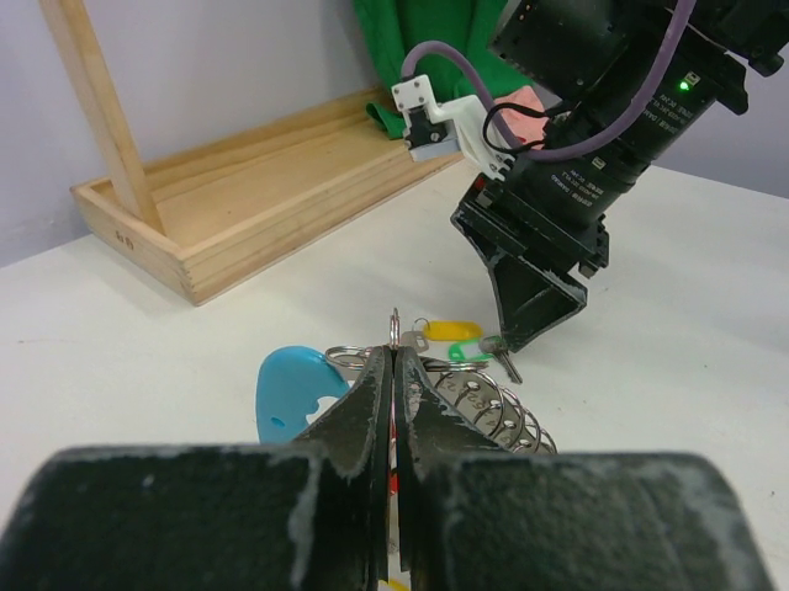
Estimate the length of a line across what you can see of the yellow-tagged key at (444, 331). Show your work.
Physical size ≈ 4.9 cm
Edges: (423, 331), (482, 331)
Apparent size = 482 − 423 = 59 px
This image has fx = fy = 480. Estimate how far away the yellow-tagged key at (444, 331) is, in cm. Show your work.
Depth = focal length × physical size ÷ apparent size = 480 × 4.9 ÷ 59 = 39.9 cm
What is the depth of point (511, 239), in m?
0.297
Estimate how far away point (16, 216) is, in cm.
51.2
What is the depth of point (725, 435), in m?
0.317
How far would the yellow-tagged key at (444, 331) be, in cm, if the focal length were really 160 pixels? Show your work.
Depth = focal length × physical size ÷ apparent size = 160 × 4.9 ÷ 59 = 13.3 cm
